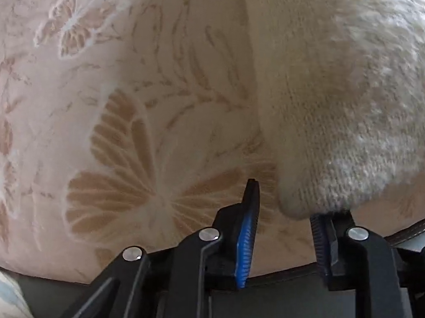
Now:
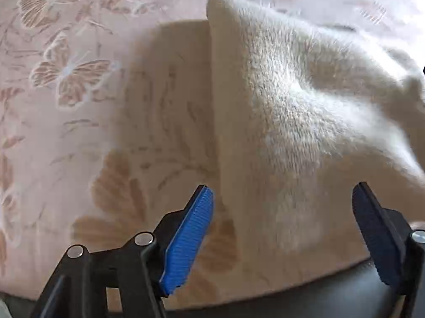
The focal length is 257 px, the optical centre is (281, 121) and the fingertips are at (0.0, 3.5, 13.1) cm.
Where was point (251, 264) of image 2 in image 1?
[291, 224]
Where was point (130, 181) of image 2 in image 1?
[133, 124]
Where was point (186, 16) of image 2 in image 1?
out of view
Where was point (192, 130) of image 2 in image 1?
[211, 55]
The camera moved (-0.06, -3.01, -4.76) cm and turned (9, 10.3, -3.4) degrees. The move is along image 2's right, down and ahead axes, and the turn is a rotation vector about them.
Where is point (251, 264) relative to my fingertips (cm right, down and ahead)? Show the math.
Same point in image 1: (291, 224)
Lens distortion: too large to triangulate
Estimated depth ≈ 17.3 cm
Right of the camera ≈ -2.3 cm
Down from the camera ≈ 10.9 cm
From the fingertips = (right, down, depth) - fingertips = (-2.3, 10.9, 17.3) - (0.0, 3.5, 13.1) = (-2.3, 7.4, 4.2) cm
Between the fingers? no
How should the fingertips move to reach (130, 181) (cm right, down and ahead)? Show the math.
Same point in image 1: (133, 124)
Lens distortion: too large to triangulate
Estimated depth ≈ 16.8 cm
Right of the camera ≈ -11.5 cm
Down from the camera ≈ 4.6 cm
From the fingertips = (right, down, depth) - fingertips = (-11.5, 4.6, 16.8) - (0.0, 3.5, 13.1) = (-11.5, 1.1, 3.7) cm
Between the fingers? no
